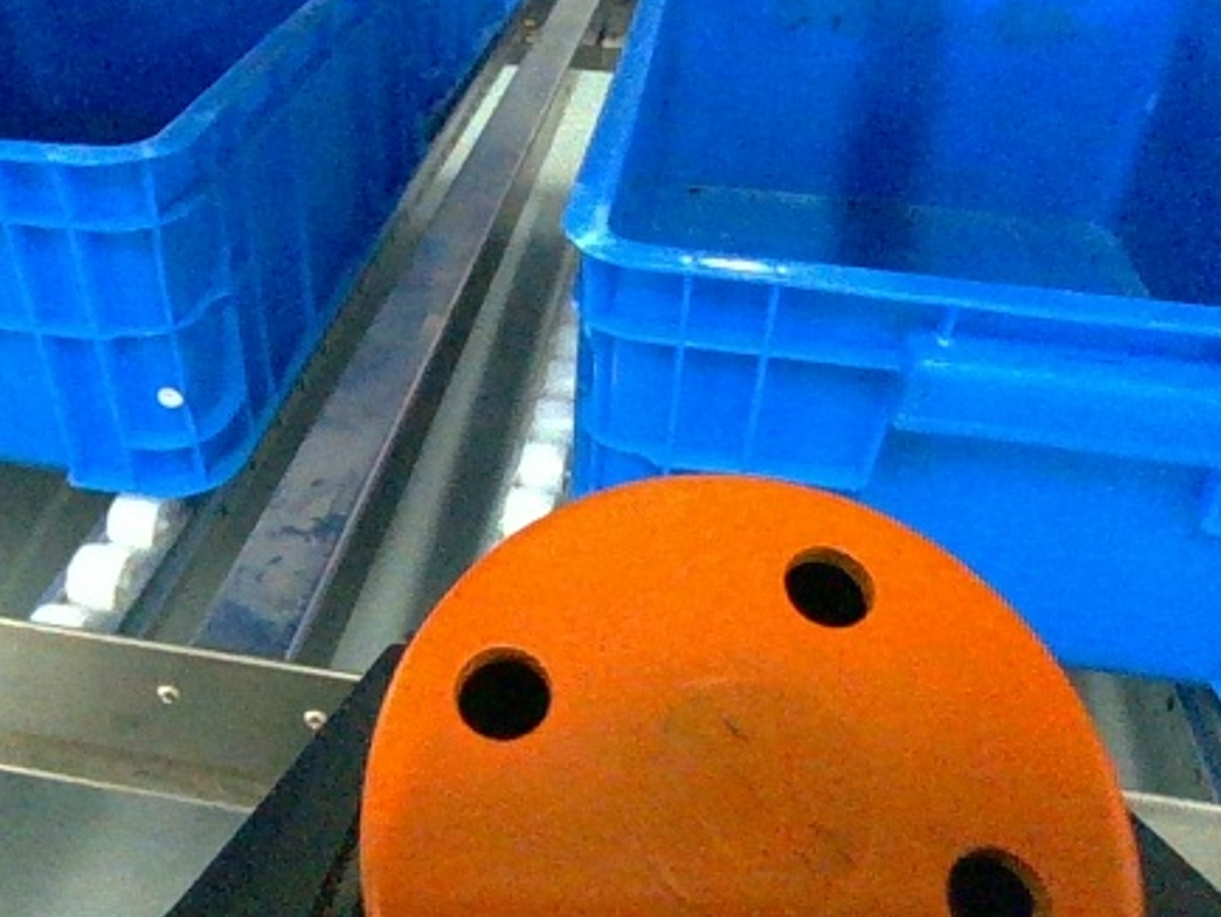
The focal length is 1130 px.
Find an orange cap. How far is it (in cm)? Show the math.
Position in the image: (741, 791)
Endpoints: (367, 767), (1112, 767)
Span in the image = 1112 - 367 = 745 px
Physical span: about 4.4 cm
Distance = focal length * physical span / span in the image = 1130 * 4.4 / 745 = 6.7 cm
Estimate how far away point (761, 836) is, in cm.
6.4
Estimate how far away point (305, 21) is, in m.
0.52
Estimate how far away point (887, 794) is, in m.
0.07
